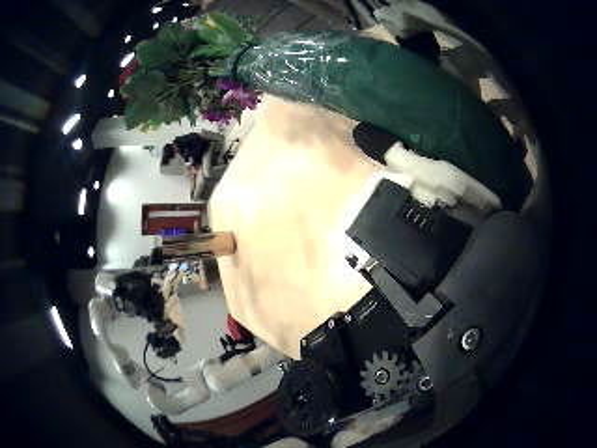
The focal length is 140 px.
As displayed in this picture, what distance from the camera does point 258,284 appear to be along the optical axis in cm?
49.9

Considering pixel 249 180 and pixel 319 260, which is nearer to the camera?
pixel 319 260

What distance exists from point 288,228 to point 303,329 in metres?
0.285

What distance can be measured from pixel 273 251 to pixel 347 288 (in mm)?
244

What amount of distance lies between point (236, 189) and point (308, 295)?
55.9 cm

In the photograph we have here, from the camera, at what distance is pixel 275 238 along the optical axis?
0.416 metres

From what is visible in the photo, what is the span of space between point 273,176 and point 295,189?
0.113 meters

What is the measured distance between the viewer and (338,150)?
264mm

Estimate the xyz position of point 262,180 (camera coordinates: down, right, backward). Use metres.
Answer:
(-0.138, -0.106, -0.471)

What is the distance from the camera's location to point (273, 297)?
1.413 ft

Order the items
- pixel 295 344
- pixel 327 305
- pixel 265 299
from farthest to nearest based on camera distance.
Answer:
pixel 265 299 > pixel 295 344 > pixel 327 305

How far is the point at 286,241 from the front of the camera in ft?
1.249

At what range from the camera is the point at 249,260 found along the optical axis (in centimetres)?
54.5

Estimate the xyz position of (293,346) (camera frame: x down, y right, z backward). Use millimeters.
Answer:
(399, 2, -359)

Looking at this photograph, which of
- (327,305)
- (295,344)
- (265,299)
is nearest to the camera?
(327,305)

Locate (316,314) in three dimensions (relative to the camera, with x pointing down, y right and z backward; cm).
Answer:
(22.6, 5.6, -30.3)

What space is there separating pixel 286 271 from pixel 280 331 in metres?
0.237

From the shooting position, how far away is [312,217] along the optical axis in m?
0.315

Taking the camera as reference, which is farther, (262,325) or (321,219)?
(262,325)

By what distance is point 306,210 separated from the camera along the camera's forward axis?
1.075 ft

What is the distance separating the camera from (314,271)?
311mm

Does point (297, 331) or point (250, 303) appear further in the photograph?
point (250, 303)

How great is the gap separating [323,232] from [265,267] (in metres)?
0.261
